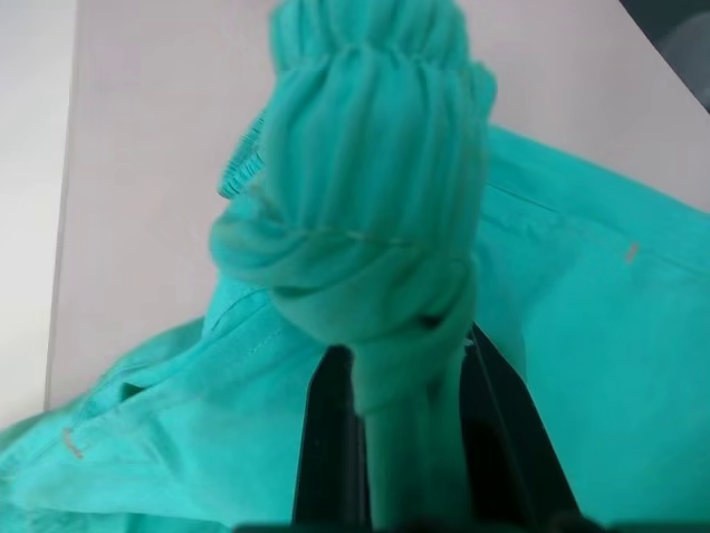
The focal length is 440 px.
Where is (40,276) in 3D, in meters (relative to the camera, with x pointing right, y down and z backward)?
(-0.203, 0.007, -0.277)

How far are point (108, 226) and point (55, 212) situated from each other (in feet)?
0.169

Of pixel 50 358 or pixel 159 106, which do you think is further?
pixel 159 106

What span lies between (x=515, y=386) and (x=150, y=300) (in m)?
0.229

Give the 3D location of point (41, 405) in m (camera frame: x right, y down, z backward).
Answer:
(-0.176, 0.078, -0.241)

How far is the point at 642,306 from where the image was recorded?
16.4 cm

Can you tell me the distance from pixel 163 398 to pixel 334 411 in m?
0.126

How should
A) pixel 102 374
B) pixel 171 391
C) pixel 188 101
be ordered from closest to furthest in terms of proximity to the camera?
pixel 171 391 → pixel 102 374 → pixel 188 101

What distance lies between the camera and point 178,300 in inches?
9.56

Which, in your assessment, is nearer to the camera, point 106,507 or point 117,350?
point 106,507

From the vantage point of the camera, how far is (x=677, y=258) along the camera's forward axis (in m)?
0.171

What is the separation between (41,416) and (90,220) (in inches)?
4.81

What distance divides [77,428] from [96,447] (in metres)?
0.012

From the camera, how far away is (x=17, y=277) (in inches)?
11.10

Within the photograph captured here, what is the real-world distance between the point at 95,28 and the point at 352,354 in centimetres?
43.4

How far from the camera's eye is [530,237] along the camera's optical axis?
7.10 inches

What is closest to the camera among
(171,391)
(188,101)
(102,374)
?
(171,391)

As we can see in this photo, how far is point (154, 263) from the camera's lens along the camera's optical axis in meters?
0.257

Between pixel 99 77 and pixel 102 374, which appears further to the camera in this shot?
pixel 99 77

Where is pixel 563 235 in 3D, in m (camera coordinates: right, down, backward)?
(0.085, -0.013, -0.179)

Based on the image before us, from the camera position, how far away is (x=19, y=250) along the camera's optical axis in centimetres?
29.0

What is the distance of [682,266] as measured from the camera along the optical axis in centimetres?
16.8

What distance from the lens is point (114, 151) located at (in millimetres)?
303
